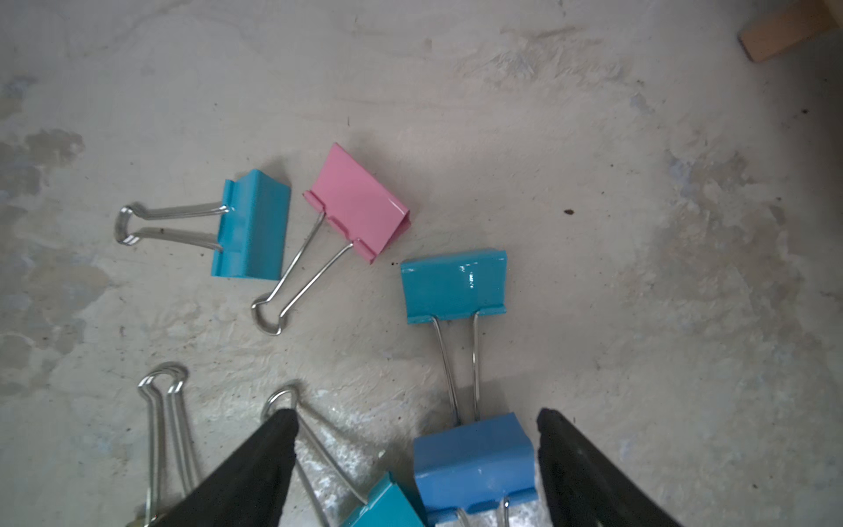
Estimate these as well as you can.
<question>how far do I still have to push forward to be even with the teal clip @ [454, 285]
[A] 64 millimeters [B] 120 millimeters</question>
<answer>[A] 64 millimeters</answer>
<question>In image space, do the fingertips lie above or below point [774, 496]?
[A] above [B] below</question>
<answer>[A] above</answer>
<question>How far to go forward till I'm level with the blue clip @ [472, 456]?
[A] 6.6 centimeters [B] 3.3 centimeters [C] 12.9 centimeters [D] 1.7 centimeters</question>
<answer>[D] 1.7 centimeters</answer>
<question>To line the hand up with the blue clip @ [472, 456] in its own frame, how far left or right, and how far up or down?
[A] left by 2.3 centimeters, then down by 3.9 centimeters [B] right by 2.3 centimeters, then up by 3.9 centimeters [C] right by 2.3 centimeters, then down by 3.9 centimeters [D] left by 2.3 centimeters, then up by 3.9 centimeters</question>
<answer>[C] right by 2.3 centimeters, then down by 3.9 centimeters</answer>
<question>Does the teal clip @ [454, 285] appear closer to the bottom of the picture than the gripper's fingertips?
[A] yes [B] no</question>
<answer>[B] no</answer>
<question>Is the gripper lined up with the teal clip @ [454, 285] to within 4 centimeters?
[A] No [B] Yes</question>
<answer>[B] Yes</answer>
